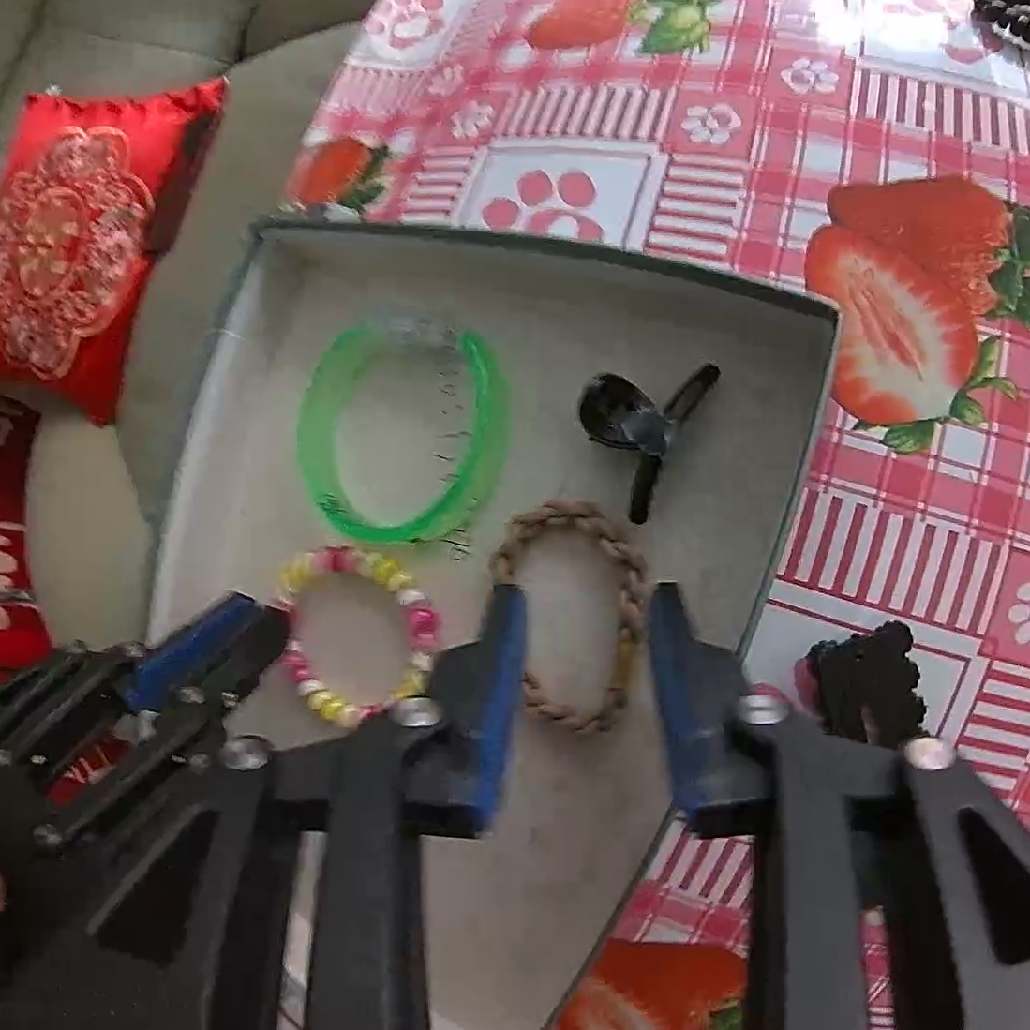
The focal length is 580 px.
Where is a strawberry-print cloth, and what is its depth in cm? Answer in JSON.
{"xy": [652, 36], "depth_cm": 17.8}
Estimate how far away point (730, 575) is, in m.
0.138
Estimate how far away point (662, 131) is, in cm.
17.0
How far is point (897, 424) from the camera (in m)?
0.134
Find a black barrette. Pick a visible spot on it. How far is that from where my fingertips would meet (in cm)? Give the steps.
Where the fingertips would meet: pixel (587, 616), depth ≈ 12.9 cm
Black barrette: pixel (616, 412), depth ≈ 13.4 cm
Forward = object depth - fingertip depth = 13.4 - 12.9 = 0.5 cm
Right of the fingertips ≈ 0.7 cm
Down from the fingertips ≈ -4.7 cm
Distance = √(forward² + right² + down²) = √(0.5² + 0.7² + (-4.7)²) = 4.8 cm
